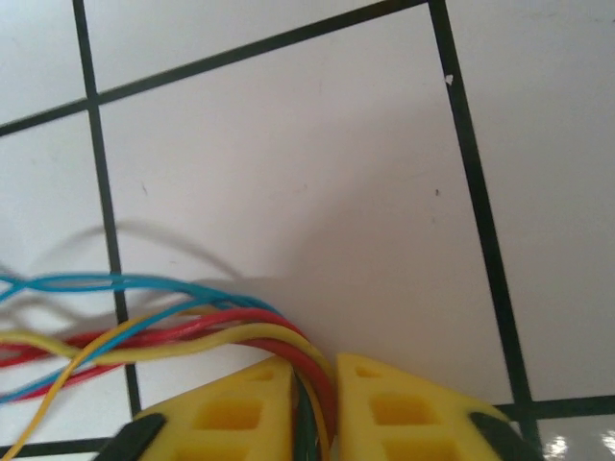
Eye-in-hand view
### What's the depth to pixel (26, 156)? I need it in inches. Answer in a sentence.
From where the picture was taken, pixel (26, 156) is about 4.7 inches away.

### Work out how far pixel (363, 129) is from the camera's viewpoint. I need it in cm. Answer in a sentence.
Along the camera's viewing axis, pixel (363, 129) is 9.4 centimeters out.

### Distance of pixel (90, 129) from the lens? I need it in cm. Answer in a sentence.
From where the picture was taken, pixel (90, 129) is about 11.3 centimeters away.

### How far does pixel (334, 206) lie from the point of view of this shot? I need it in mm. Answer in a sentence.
In camera coordinates, pixel (334, 206) has a depth of 95 millimeters.

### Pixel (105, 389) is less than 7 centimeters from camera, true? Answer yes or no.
No.

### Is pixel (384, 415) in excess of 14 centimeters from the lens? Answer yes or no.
No.

